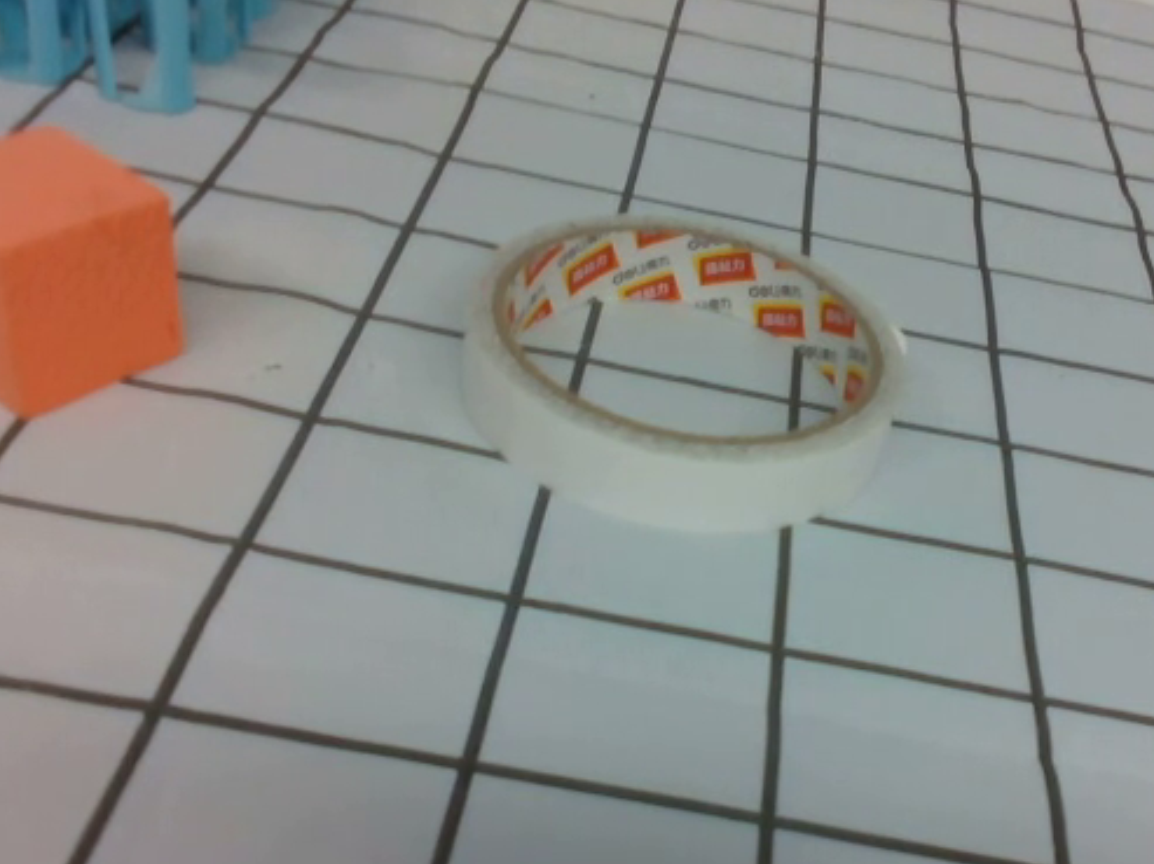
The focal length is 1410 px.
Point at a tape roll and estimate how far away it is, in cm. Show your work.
Position in the image: (637, 471)
Opposite edges: (469, 315), (886, 431)
Span in the image = sqrt((886 - 469)^2 + (431 - 315)^2) = 433 px
Real span ≈ 9.5 cm
Depth = focal length * real span / span in the image = 1410 * 9.5 / 433 = 30.9 cm
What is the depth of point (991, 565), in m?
0.311
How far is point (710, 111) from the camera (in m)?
0.454
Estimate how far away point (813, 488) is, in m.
0.304
